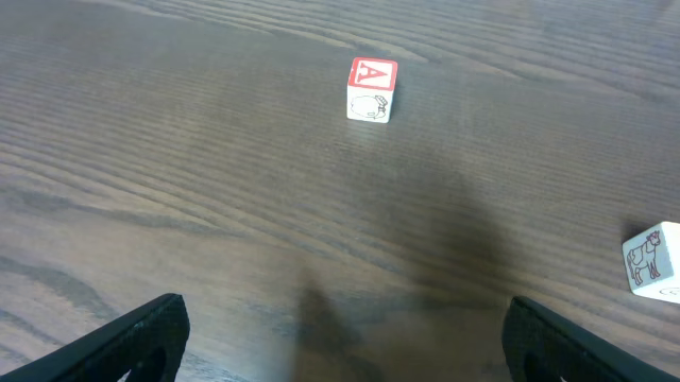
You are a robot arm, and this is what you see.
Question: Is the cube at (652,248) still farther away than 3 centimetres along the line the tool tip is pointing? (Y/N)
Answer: Y

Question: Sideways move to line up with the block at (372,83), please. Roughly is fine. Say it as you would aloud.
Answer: Right by two centimetres

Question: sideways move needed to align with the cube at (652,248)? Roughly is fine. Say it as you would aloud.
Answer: Right by sixteen centimetres

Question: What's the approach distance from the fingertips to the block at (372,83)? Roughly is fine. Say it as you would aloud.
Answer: Sixteen centimetres

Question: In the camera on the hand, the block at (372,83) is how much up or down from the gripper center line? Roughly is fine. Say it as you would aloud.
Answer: Up by four centimetres

